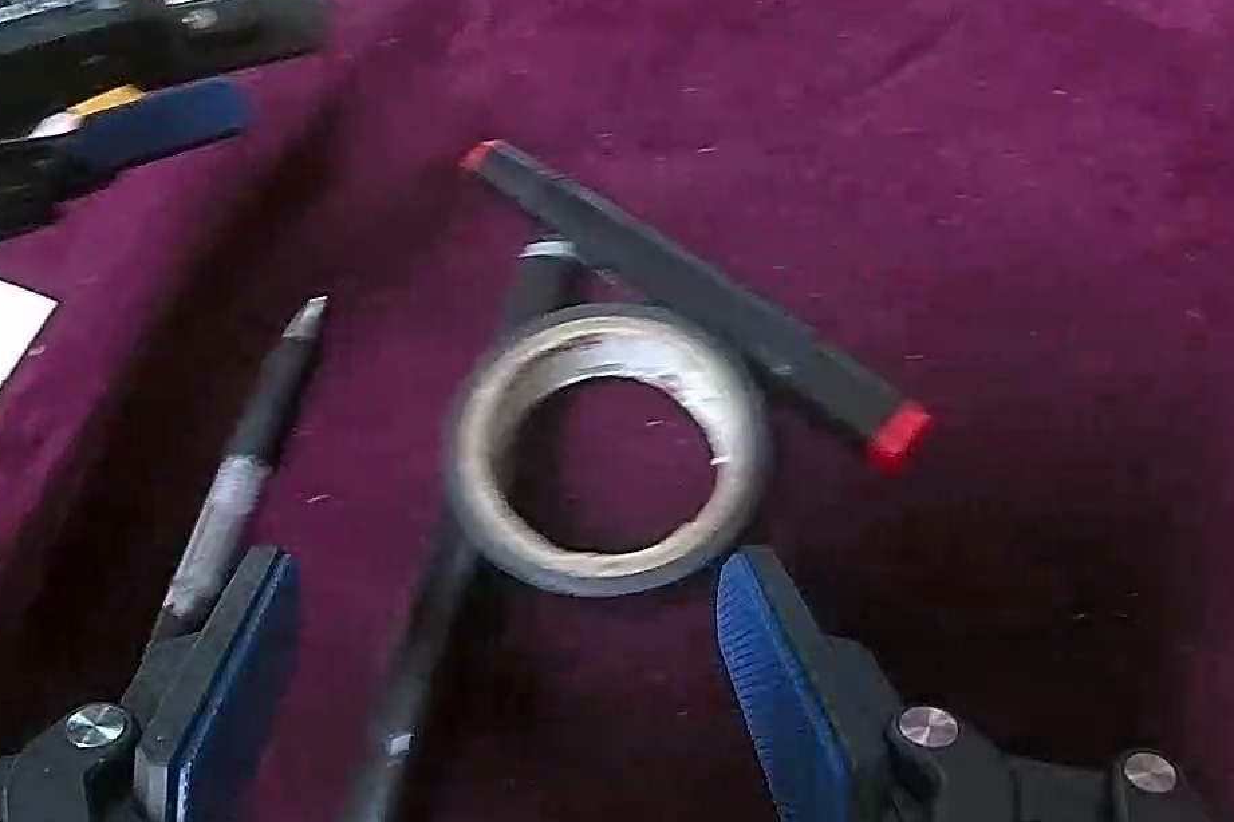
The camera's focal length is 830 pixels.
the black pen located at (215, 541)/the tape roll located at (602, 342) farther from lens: black pen
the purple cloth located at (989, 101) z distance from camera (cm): 17
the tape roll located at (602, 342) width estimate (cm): 6
